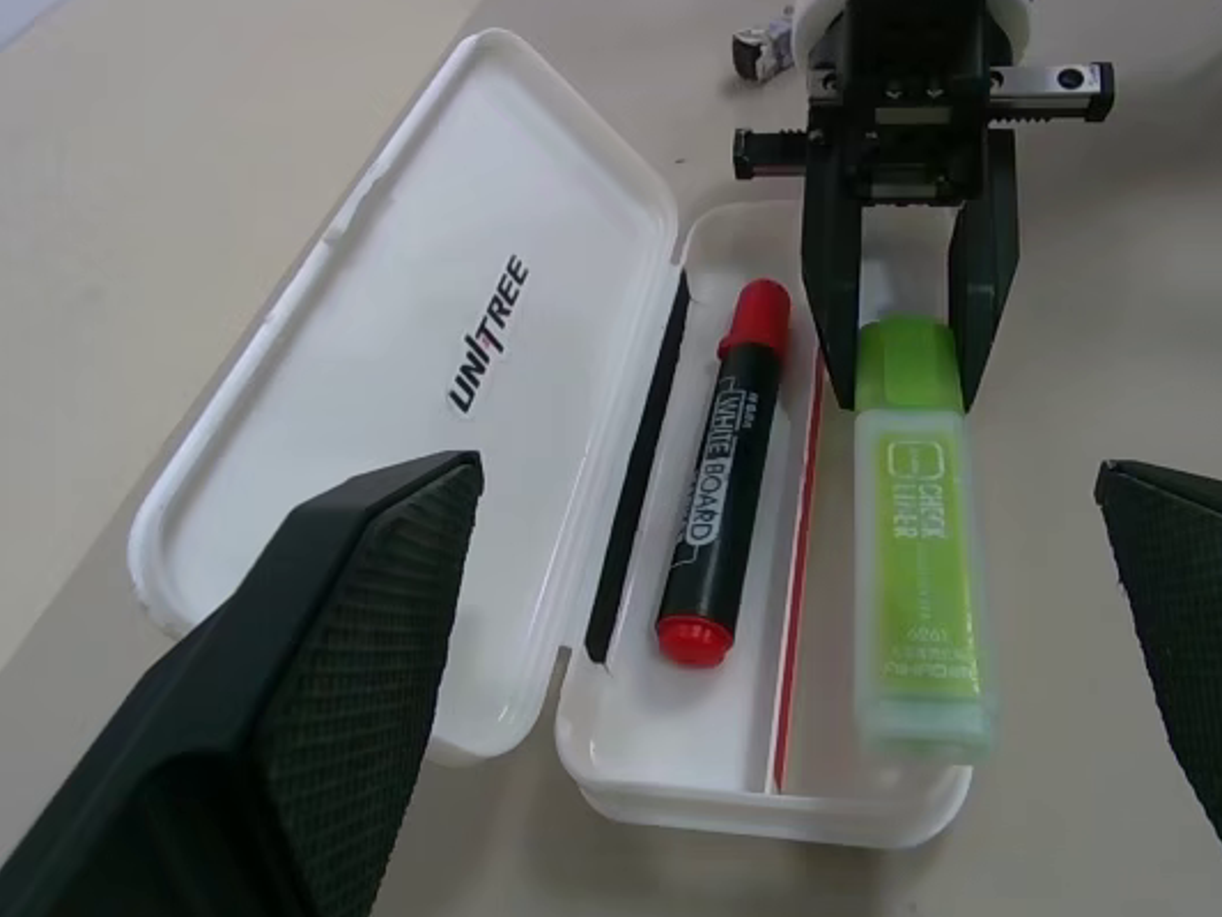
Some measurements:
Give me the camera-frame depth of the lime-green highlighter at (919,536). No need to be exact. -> 195 mm
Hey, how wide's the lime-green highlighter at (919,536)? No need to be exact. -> 25 mm
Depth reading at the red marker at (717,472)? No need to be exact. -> 235 mm
